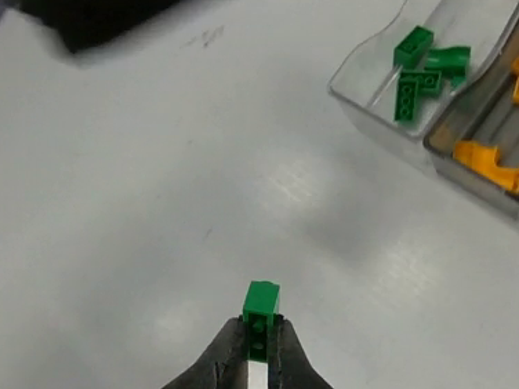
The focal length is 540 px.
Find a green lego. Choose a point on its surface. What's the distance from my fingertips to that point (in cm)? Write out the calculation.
Where the fingertips would meet: pixel (259, 332), depth ≈ 14.9 cm
Green lego: pixel (413, 47), depth ≈ 41.8 cm
Forward = object depth - fingertip depth = 41.8 - 14.9 = 26.9 cm
Right of the fingertips ≈ 10.9 cm
Down from the fingertips ≈ -18.7 cm
Total distance = sqrt(forward^2 + right^2 + down^2) = sqrt(26.9^2 + 10.9^2 + (-18.7)^2) = 34.5 cm
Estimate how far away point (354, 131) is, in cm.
44.2
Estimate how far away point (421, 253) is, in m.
0.410
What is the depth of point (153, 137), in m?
0.507
